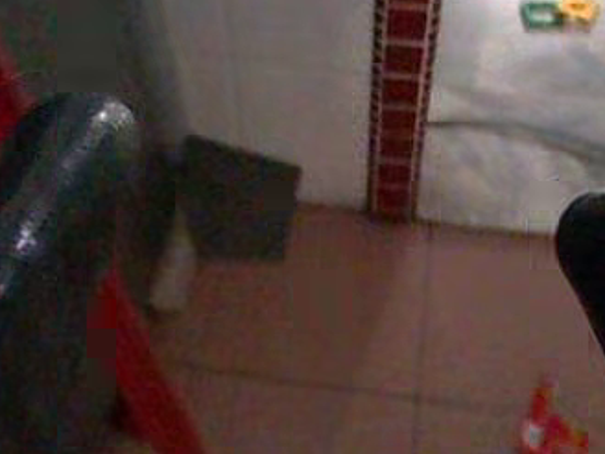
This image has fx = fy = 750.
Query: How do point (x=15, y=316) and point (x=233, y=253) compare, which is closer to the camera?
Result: Point (x=15, y=316) is nearer the lens.
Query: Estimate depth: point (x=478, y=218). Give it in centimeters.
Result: Estimated at 110 cm.
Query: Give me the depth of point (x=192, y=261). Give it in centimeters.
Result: The camera is 103 cm from point (x=192, y=261).
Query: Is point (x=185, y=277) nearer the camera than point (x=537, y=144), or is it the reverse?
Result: Point (x=185, y=277), I think.
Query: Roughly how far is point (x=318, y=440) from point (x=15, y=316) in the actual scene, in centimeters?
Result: ~87 cm
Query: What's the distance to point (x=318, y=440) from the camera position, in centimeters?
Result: About 91 cm.
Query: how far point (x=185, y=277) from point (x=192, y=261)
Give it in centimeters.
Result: Looks like 3 cm.
